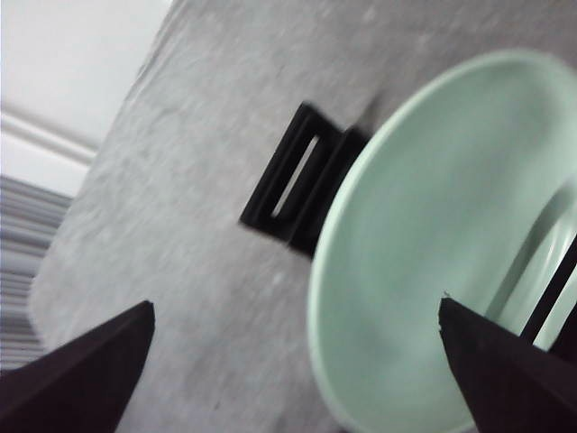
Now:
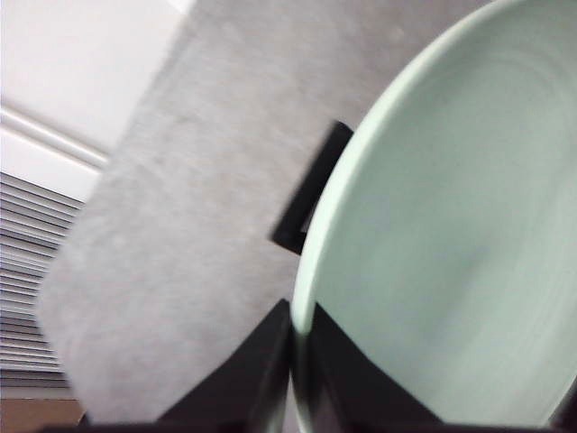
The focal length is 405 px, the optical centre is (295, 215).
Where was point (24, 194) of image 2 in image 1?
[22, 196]
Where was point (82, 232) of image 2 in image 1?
[72, 228]
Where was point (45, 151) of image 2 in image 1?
[43, 152]
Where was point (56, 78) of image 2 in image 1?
[51, 79]
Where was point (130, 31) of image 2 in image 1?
[123, 31]
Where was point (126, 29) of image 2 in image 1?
[119, 29]
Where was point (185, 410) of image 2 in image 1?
on the gripper
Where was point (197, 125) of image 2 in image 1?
[180, 116]
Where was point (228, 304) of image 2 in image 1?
[208, 291]
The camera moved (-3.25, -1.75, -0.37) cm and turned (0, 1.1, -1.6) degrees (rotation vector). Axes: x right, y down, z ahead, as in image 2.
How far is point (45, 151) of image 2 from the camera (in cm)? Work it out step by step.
In image 1: (43, 152)
Lens distortion: small
With the camera's turn undone = (43, 152) rotated by (0, -1.1, 1.6) degrees = (34, 144)
Parallax in x = 34 - 45 = -11 px
Pixels from centre = 34 - 295 = -261 px
Depth = (focal length × move right - pixels from centre × move ahead) / parallax = (405 × (-3.25) - (-261) × (-0.37)) / (-11) = (-1316.25 - 96.57) / (-11) = -1412.82 / (-11) = 128.4 cm
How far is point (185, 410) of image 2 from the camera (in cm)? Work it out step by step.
In image 1: it moves with the camera, so can't triangulate
Depth by eye ≈ 6.9 cm
